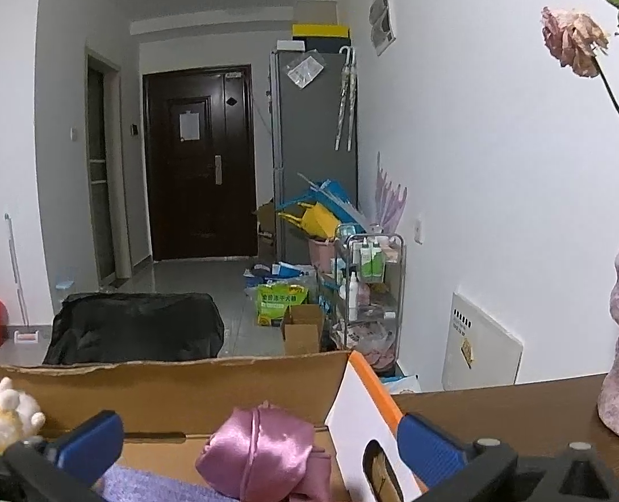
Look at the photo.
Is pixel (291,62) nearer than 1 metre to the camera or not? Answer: No
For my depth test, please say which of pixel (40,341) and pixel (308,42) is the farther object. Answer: pixel (308,42)
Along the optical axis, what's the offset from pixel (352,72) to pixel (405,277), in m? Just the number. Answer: -0.84
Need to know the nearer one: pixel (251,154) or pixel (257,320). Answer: pixel (257,320)
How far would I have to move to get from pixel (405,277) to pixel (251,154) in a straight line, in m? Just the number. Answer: 3.04
